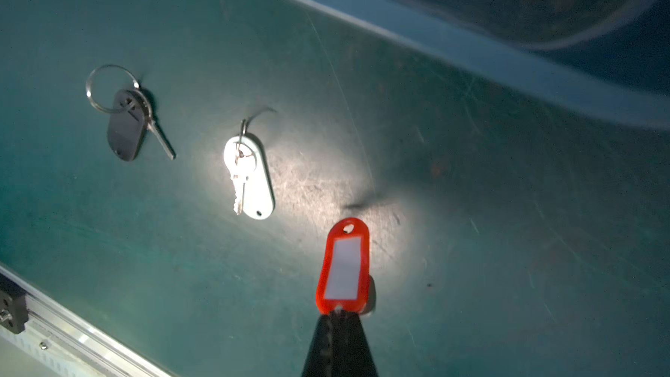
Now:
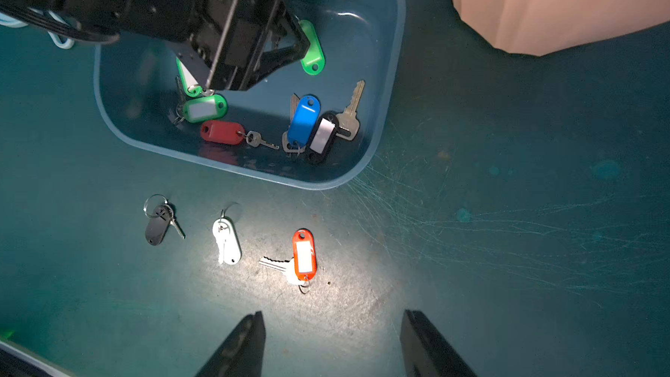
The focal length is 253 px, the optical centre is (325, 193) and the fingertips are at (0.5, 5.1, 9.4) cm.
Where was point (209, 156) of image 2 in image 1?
out of view
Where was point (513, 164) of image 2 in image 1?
out of view
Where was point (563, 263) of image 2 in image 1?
out of view
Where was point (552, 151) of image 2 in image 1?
out of view
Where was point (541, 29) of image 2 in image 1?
out of view
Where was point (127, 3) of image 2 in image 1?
out of view
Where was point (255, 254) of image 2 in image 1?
[300, 211]
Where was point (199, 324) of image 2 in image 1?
[207, 284]
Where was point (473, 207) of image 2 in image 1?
out of view
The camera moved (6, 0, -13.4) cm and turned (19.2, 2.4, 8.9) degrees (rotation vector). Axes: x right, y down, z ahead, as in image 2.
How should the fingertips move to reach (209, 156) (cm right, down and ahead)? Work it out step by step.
Match in image 1: out of view, so can't triangulate
Depth by eye ~ 21.2 cm
Right of the camera ~ -9.7 cm
Down from the camera ~ -2.9 cm
From the fingertips = (right, down, depth) - fingertips = (-9.7, -2.9, 21.2) - (0.5, 5.1, 9.4) = (-10.2, -8.0, 11.8) cm
Between the fingers? no
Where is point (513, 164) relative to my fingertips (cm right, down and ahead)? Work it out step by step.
Match in image 1: out of view, so can't triangulate
Depth by eye ~ 22.5 cm
Right of the camera ~ 16.7 cm
Down from the camera ~ -2.4 cm
From the fingertips = (right, down, depth) - fingertips = (16.7, -2.4, 22.5) - (0.5, 5.1, 9.4) = (16.2, -7.5, 13.1) cm
Between the fingers? no
